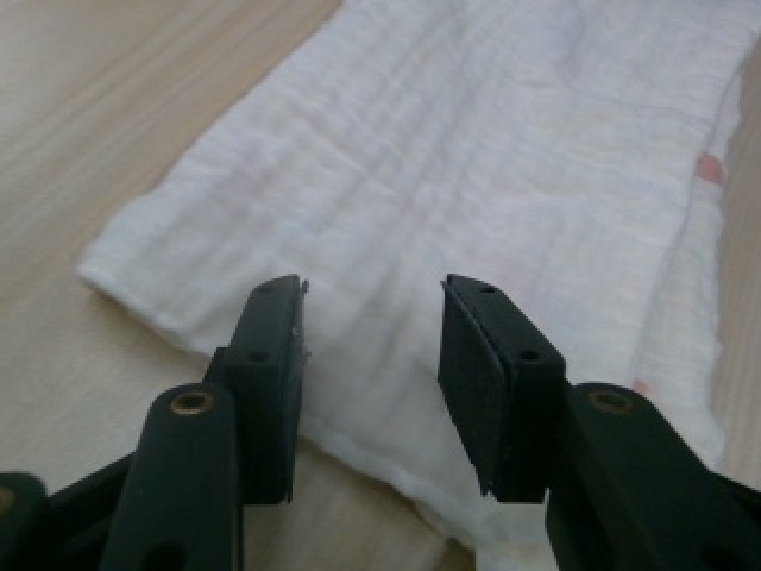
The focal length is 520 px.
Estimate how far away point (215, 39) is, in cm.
16.3
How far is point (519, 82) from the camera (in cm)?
18.0
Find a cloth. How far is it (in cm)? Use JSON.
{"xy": [476, 139], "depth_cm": 16.4}
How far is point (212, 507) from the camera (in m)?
0.05
